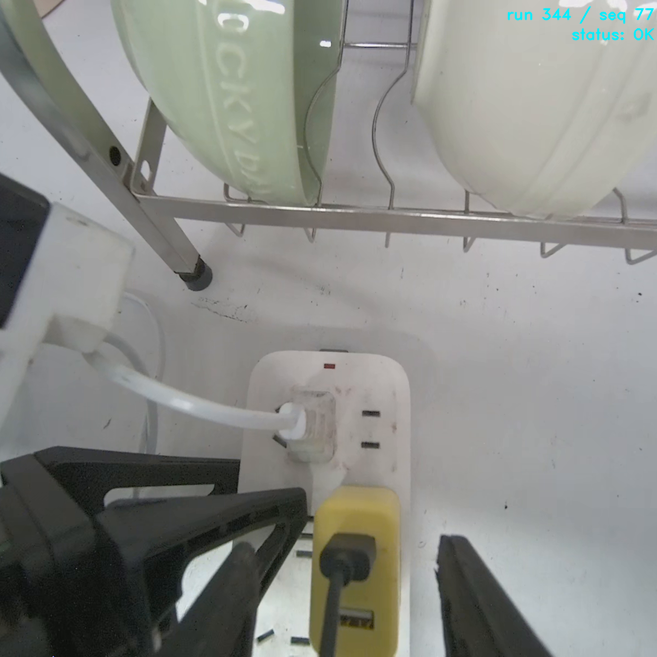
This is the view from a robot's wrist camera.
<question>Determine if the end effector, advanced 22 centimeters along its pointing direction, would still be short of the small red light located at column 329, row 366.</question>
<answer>Nope.</answer>
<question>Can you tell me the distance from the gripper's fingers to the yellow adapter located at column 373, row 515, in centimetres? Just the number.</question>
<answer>3.8</answer>
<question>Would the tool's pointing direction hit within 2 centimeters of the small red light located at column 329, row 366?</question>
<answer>Yep.</answer>
